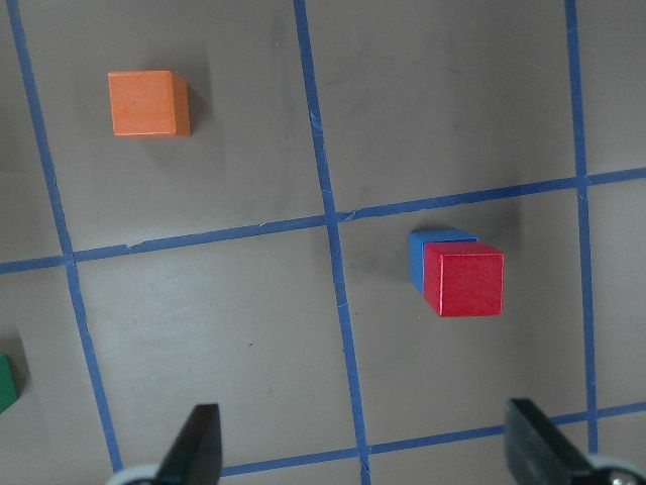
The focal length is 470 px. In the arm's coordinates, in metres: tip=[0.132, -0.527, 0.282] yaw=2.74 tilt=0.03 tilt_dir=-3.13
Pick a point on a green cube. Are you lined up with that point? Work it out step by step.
Green cube: pixel (7, 386)
Going straight down, the gripper lands at: (329, 274)
Error right in the image ≈ -0.305 m
Error up in the image ≈ -0.099 m
Image right, in the arm's axes = (cos(yaw), sin(yaw)) = (cos(2.74), sin(2.74)) = (-0.920, 0.391)
Image up, in the arm's axes = (-sin(yaw), cos(yaw)) = (-0.391, -0.920)
Move = error right × image right + error up × image up = -0.305 × (-0.920, 0.391) + (-0.099) × (-0.391, -0.920) = (0.319, -0.028) m
Goal = tip + move = (0.132, -0.527) + (0.319, -0.028) = (0.451, -0.555) m
Length of the move = √(0.319² + (-0.028)²) = 0.320 m
Lined up (within 0.02 m)? 0.320 ≥ 0.02, so no
